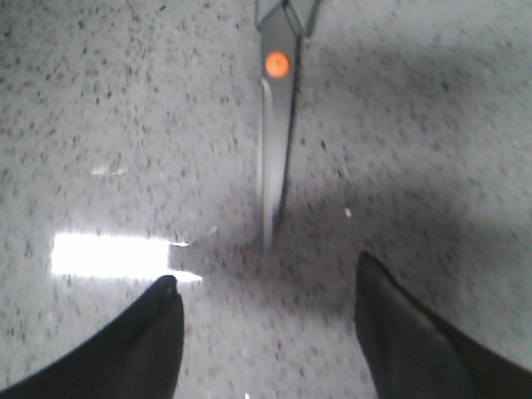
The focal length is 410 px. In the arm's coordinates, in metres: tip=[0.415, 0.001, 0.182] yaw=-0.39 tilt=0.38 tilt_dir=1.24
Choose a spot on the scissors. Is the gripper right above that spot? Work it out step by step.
Scissors: at (283, 22)
Going straight down, the gripper lands at: (276, 264)
Gap right in the picture ≈ 0.006 m
Gap up in the picture ≈ 0.104 m
Picture right, in the arm's axes = (cos(yaw), sin(yaw)) = (cos(-0.39), sin(-0.39)) = (0.925, -0.380)
Picture up, in the arm's axes = (-sin(yaw), cos(yaw)) = (0.380, 0.925)
Move = gap right × picture right + gap up × picture up = 0.006 × (0.925, -0.380) + 0.104 × (0.380, 0.925) = (0.045, 0.094) m
New position = tip + move = (0.415, 0.001) + (0.045, 0.094) = (0.460, 0.095) m
Distance to move = √(0.045² + 0.094²) = 0.104 m
Lined up (within 0.02 m)? 0.104 ≥ 0.02, so no
